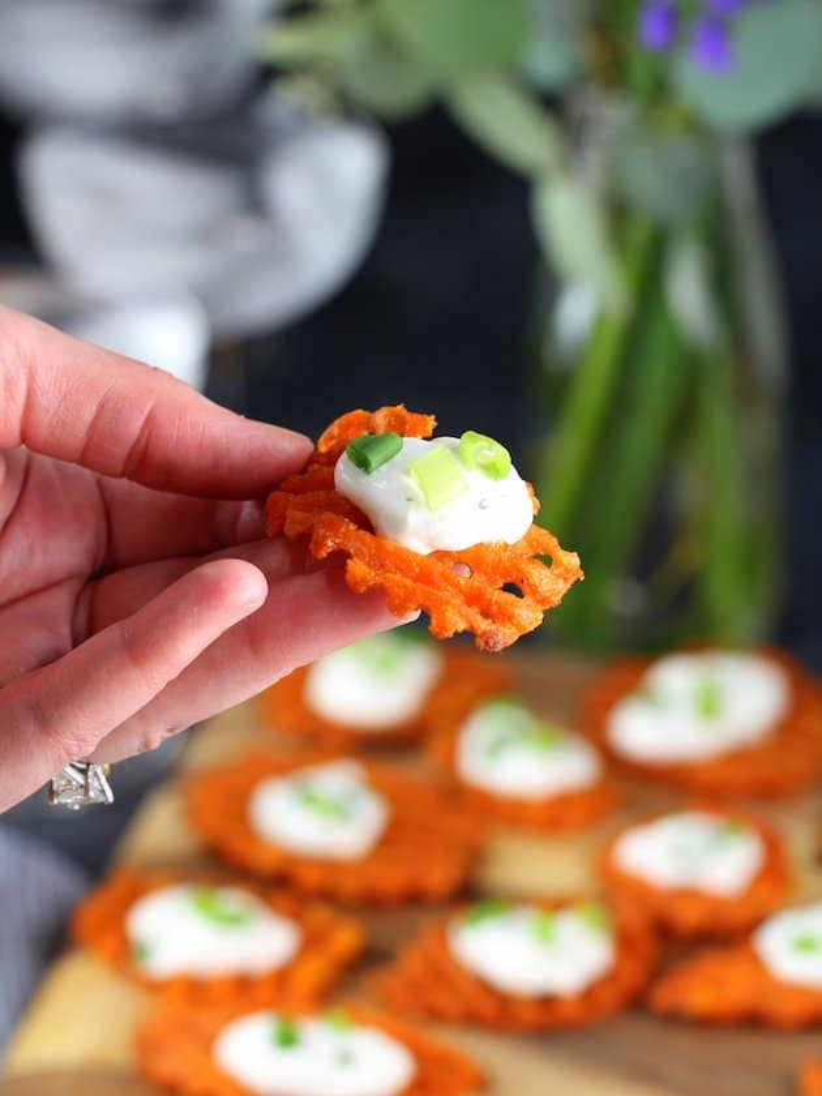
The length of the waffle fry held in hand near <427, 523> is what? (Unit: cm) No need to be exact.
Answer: 5 centimeters
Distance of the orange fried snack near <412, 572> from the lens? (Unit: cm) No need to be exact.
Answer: 47 centimeters
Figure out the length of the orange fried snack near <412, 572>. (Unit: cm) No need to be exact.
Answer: 5 centimeters
